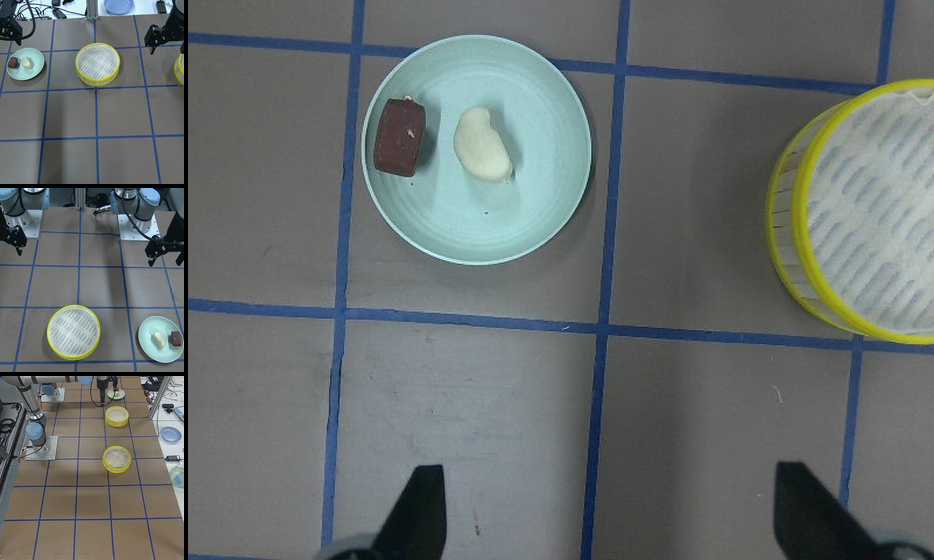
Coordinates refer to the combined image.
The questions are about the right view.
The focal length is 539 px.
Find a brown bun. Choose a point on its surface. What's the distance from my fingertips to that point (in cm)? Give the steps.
Where the fingertips would meet: pixel (605, 475), depth: about 16.0 cm
Brown bun: pixel (401, 137), depth: about 44.9 cm
Forward = object depth - fingertip depth = 44.9 - 16.0 = 28.9 cm
Right of the fingertips: about -14.9 cm
Down from the fingertips: about -17.7 cm
Distance = sqrt(forward^2 + right^2 + down^2) = sqrt(28.9^2 + (-14.9)^2 + (-17.7)^2) = 37.0 cm
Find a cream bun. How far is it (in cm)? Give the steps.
Pixel: (483, 145)
Opposite edges: (462, 114), (494, 181)
Size in the image = sqrt((494 - 462)^2 + (181 - 114)^2) = 74 px
Actual size: about 6.3 cm
Depth = focal length * actual size / size in the image = 539 * 6.3 / 74 = 45.9 cm
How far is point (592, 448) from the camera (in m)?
0.50
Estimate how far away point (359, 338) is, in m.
0.49
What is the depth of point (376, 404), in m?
0.50
